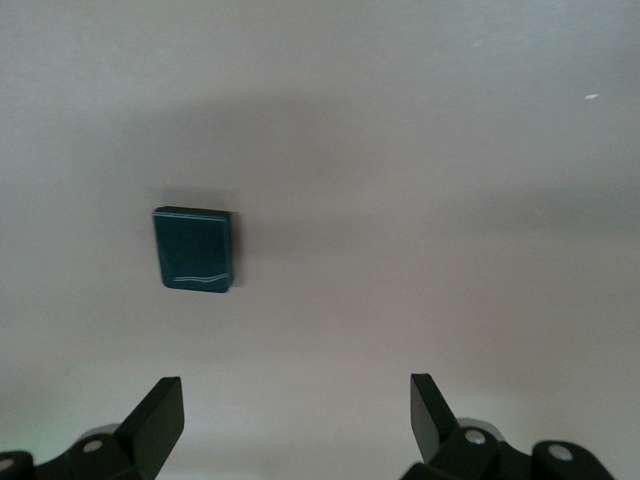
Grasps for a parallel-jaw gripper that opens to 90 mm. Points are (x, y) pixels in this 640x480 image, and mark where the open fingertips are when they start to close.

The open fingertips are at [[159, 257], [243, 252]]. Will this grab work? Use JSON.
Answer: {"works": true}

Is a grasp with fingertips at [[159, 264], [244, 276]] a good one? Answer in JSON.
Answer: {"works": true}

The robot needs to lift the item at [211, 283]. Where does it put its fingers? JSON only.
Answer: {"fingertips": [[155, 198], [242, 233]]}

